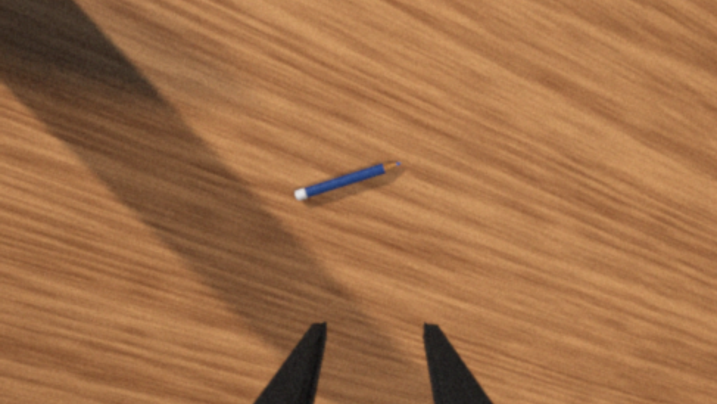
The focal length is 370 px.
Before grasping the pen near (343,180), does the gripper need to go left? (yes/no)
Yes
how far ahead of the gripper tips is the pen near (343,180) along its axis
A rough figure will do.
Approximately 0.19 meters
Lateral shift needed to align the end effector with the spot at (43,376)? A rough figure will do.
0.31 meters left
How much higher or lower than the tool line is the spot at (87,394), as seen by the wrist camera? A rough figure will do.
0.22 meters down
